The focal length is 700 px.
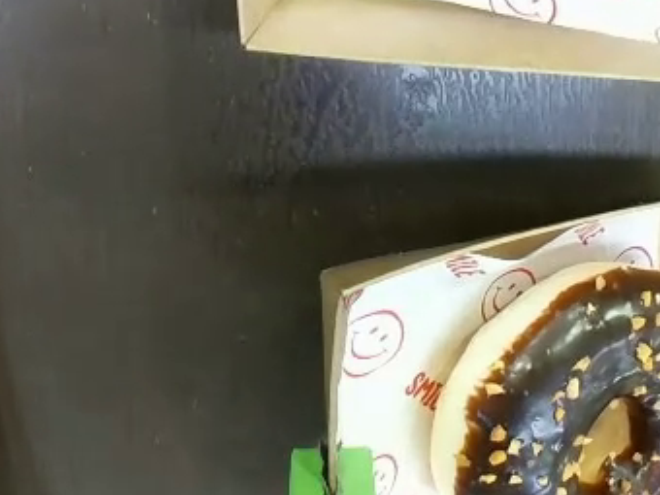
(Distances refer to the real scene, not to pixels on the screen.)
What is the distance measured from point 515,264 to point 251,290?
74 mm

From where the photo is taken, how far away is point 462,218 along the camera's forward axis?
19.4 centimetres

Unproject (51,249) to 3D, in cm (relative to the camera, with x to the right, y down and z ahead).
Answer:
(-7.8, 0.0, 18.7)

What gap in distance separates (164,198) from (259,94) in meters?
0.038

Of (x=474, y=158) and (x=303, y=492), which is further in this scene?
(x=474, y=158)

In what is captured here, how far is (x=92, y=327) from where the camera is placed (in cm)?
19.7

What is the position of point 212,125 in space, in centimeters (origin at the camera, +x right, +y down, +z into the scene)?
(-3.0, -3.2, 17.8)

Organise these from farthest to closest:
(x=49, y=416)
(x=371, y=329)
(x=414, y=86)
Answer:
(x=49, y=416) > (x=414, y=86) > (x=371, y=329)

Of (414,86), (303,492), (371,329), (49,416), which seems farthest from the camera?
(49,416)

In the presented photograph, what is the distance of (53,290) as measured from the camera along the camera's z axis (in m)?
0.191

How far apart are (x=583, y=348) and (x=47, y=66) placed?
0.492ft

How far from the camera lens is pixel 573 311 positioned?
0.507ft

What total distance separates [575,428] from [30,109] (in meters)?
0.160

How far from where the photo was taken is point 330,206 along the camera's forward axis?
0.620 feet

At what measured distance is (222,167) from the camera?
0.599 feet

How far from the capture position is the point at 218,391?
0.208 metres

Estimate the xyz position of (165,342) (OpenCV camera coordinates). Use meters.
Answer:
(-0.048, 0.028, 0.200)

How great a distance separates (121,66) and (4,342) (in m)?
0.091

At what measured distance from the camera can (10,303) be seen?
0.629ft

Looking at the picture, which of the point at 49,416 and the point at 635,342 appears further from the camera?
the point at 49,416

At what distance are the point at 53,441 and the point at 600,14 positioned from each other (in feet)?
0.677

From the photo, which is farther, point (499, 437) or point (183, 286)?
point (183, 286)

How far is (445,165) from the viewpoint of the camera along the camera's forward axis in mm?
187
